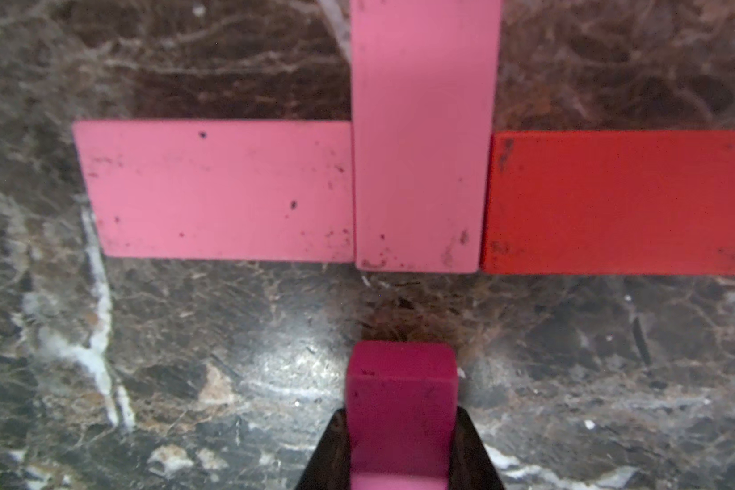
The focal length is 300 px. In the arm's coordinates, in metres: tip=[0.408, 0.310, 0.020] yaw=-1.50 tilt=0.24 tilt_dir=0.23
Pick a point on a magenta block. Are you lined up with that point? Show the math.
Magenta block: at (400, 383)
Going straight down, the gripper lands at: (397, 422)
Gap right in the picture ≈ 0.001 m
Gap up in the picture ≈ 0.023 m
Picture right, in the arm's axes = (cos(yaw), sin(yaw)) = (cos(-1.50), sin(-1.50)) = (0.071, -0.997)
Picture up, in the arm's axes = (-sin(yaw), cos(yaw)) = (0.997, 0.071)
Move = gap right × picture right + gap up × picture up = 0.001 × (0.071, -0.997) + 0.023 × (0.997, 0.071) = (0.023, 0.001) m
New position = tip + move = (0.408, 0.310) + (0.023, 0.001) = (0.431, 0.311) m
Length of the move = √(0.023² + 0.001²) = 0.023 m
Lined up (within 0.02 m)? 0.023 ≥ 0.02, so no
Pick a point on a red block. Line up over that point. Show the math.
Red block: at (634, 202)
Going straight down, the gripper lands at: (397, 422)
Gap right in the picture ≈ 0.051 m
Gap up in the picture ≈ 0.067 m
Picture right, in the arm's axes = (cos(yaw), sin(yaw)) = (cos(-1.50), sin(-1.50)) = (0.071, -0.997)
Picture up, in the arm's axes = (-sin(yaw), cos(yaw)) = (0.997, 0.071)
Move = gap right × picture right + gap up × picture up = 0.051 × (0.071, -0.997) + 0.067 × (0.997, 0.071) = (0.070, -0.046) m
New position = tip + move = (0.408, 0.310) + (0.070, -0.046) = (0.478, 0.264) m
Length of the move = √(0.070² + (-0.046)²) = 0.084 m
Lined up to begin with (within 0.02 m)? 0.084 ≥ 0.02, so no
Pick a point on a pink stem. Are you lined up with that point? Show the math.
Pink stem: at (423, 128)
Going straight down, the gripper lands at: (397, 422)
Gap right in the picture ≈ 0.005 m
Gap up in the picture ≈ 0.080 m
Picture right, in the arm's axes = (cos(yaw), sin(yaw)) = (cos(-1.50), sin(-1.50)) = (0.071, -0.997)
Picture up, in the arm's axes = (-sin(yaw), cos(yaw)) = (0.997, 0.071)
Move = gap right × picture right + gap up × picture up = 0.005 × (0.071, -0.997) + 0.080 × (0.997, 0.071) = (0.080, 0.001) m
New position = tip + move = (0.408, 0.310) + (0.080, 0.001) = (0.488, 0.311) m
Length of the move = √(0.080² + 0.001²) = 0.080 m
Lined up (within 0.02 m)? 0.080 ≥ 0.02, so no
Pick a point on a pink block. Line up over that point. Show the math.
Pink block: at (216, 188)
Going straight down, the gripper lands at: (397, 422)
Gap right in the picture ≈ -0.040 m
Gap up in the picture ≈ 0.068 m
Picture right, in the arm's axes = (cos(yaw), sin(yaw)) = (cos(-1.50), sin(-1.50)) = (0.071, -0.997)
Picture up, in the arm's axes = (-sin(yaw), cos(yaw)) = (0.997, 0.071)
Move = gap right × picture right + gap up × picture up = -0.040 × (0.071, -0.997) + 0.068 × (0.997, 0.071) = (0.065, 0.045) m
New position = tip + move = (0.408, 0.310) + (0.065, 0.045) = (0.473, 0.355) m
Length of the move = √(0.065² + 0.045²) = 0.079 m
Lined up to begin with (within 0.02 m)? 0.079 ≥ 0.02, so no
